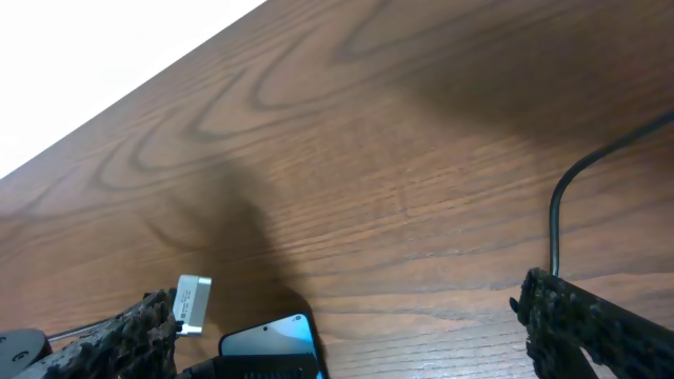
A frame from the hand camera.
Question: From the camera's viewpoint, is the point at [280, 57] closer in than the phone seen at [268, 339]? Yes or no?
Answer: No.

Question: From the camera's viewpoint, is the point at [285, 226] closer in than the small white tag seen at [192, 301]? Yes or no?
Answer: No.

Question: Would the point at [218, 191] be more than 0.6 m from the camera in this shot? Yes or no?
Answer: No.

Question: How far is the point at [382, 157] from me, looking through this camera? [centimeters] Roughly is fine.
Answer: Roughly 29 cm.

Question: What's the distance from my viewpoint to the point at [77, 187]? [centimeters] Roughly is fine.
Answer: Roughly 50 cm.

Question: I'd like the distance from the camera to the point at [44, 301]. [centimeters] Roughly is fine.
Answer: Roughly 50 cm.

